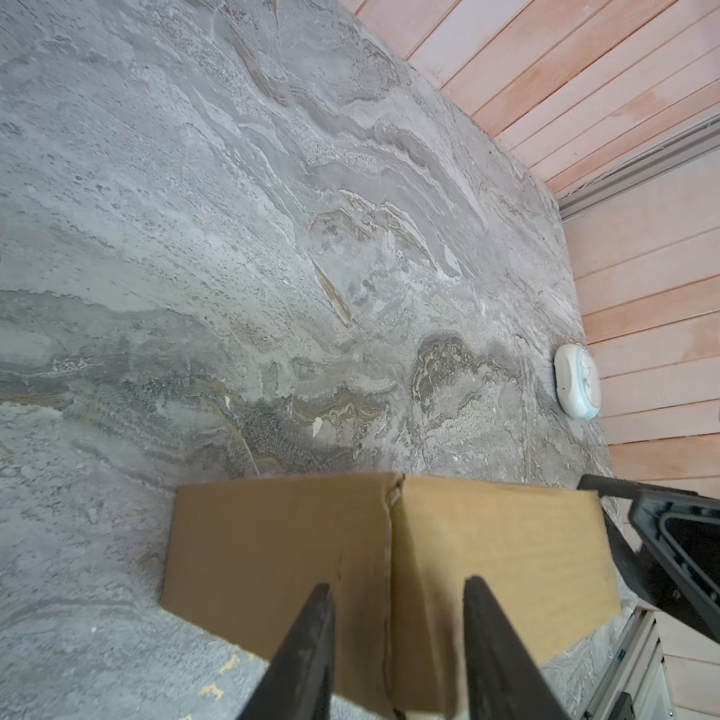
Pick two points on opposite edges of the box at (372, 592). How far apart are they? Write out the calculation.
Actual span ~ 20.2 cm
Endpoints: (166, 575), (615, 614)
Span in pixels = sqrt((615 - 166)**2 + (614 - 575)**2) = 451 px
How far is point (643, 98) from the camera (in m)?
0.593
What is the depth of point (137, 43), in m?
0.233
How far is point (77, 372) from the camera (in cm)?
18.3
